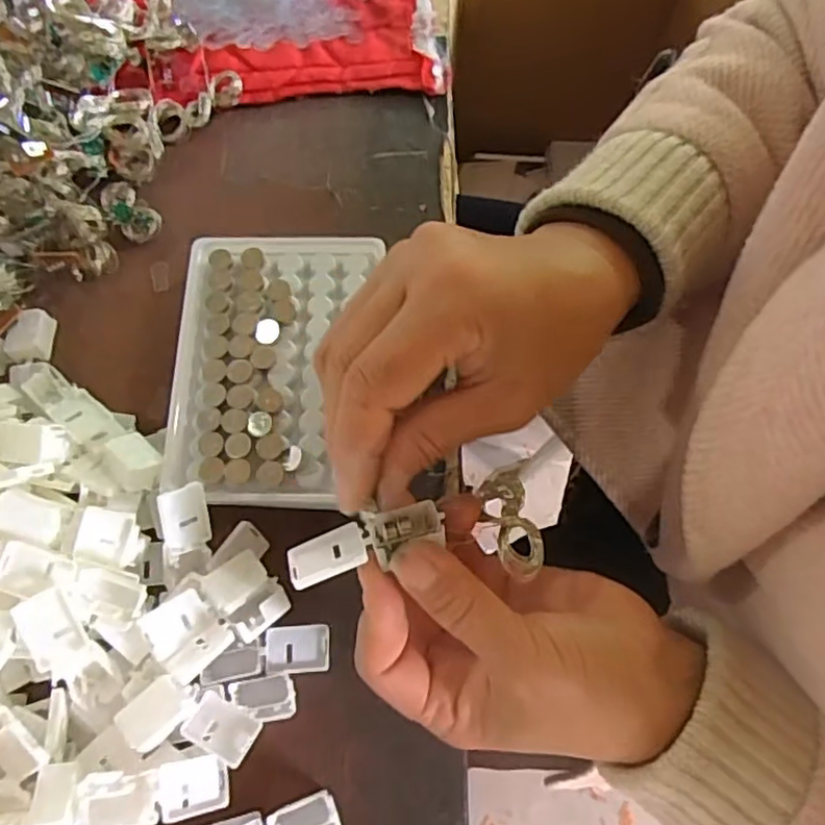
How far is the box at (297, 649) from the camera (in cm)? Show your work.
Endpoints: (264, 649), (329, 649)
Physical size ≈ 2.9 cm
Apparent size = 329 − 264 = 65 px
Focal length ≈ 670 px
Distance from the camera = focal length × physical size / apparent size = 670 × 2.9 / 65 = 29.9 cm
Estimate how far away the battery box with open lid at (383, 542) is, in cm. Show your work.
Endpoints: (287, 564), (443, 525)
Physical size ≈ 5.7 cm
Apparent size = √((443 − 287)² + (564 − 525)²) = 161 px
Distance from the camera = focal length × physical size / apparent size = 670 × 5.7 / 161 = 23.7 cm
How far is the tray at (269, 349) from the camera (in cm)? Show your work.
Endpoints: (289, 238), (252, 504)
Physical size ≈ 12.4 cm
Apparent size = √((289 − 252)² + (504 − 238)²) = 269 px
Distance from the camera = focal length × physical size / apparent size = 670 × 12.4 / 269 = 30.9 cm
